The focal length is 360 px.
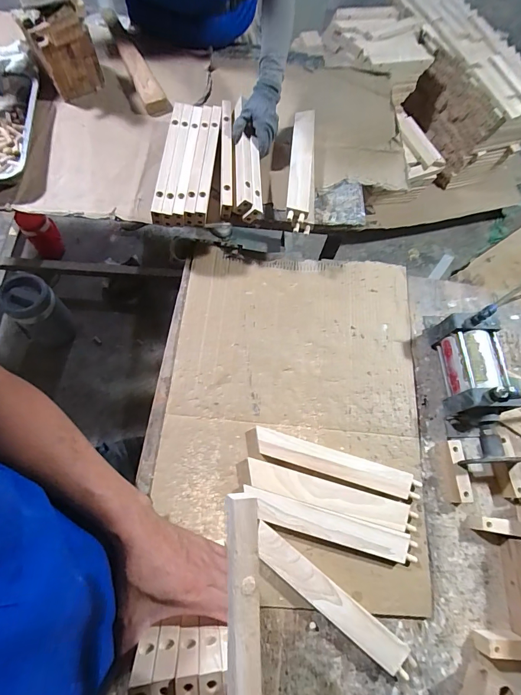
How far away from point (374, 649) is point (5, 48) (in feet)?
4.34

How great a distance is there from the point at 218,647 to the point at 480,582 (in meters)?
0.51

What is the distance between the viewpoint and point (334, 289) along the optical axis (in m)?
0.78

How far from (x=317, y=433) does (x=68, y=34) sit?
0.89m

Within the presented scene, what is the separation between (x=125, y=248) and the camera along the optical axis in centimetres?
167.0

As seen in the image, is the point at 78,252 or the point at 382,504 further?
the point at 78,252

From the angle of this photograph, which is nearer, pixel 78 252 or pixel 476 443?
pixel 476 443

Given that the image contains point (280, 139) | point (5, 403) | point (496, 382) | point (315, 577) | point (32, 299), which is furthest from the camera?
point (32, 299)

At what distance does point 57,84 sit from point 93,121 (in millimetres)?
98

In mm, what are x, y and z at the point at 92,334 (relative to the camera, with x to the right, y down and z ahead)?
(-668, -50, 1431)

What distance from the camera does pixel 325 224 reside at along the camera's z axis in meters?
0.75

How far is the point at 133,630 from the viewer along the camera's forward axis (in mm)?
353

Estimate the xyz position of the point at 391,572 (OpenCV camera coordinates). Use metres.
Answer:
(0.215, 0.371, 0.593)

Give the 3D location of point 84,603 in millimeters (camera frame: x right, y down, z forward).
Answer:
(-155, 225, 318)

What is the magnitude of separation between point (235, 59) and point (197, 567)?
1075 mm

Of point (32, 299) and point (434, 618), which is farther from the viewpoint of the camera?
point (32, 299)

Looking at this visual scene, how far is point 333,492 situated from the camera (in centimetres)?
62.0

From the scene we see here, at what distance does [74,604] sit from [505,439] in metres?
0.73

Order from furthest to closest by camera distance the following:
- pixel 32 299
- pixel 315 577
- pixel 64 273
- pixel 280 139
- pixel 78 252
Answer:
pixel 78 252, pixel 64 273, pixel 32 299, pixel 280 139, pixel 315 577

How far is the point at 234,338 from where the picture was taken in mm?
720

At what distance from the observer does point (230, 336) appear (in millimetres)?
720

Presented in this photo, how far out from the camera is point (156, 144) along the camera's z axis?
2.554 feet

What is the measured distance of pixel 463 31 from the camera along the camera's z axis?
1466 millimetres
